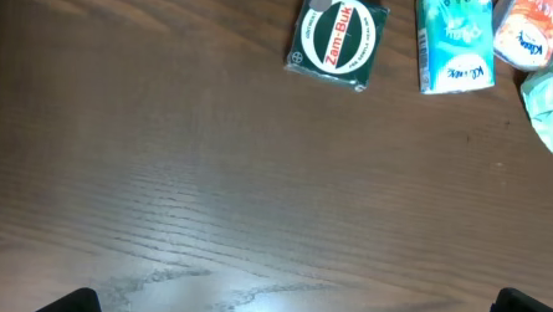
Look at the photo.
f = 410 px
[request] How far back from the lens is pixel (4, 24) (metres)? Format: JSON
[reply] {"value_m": 0.300}
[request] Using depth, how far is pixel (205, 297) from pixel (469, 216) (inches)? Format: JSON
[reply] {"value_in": 9.3}
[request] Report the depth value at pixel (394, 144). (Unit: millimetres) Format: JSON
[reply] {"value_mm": 333}
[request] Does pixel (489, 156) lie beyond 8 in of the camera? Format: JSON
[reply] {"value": true}
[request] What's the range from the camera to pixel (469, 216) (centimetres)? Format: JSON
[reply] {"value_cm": 34.5}
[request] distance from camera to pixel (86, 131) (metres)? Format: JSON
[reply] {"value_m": 0.312}
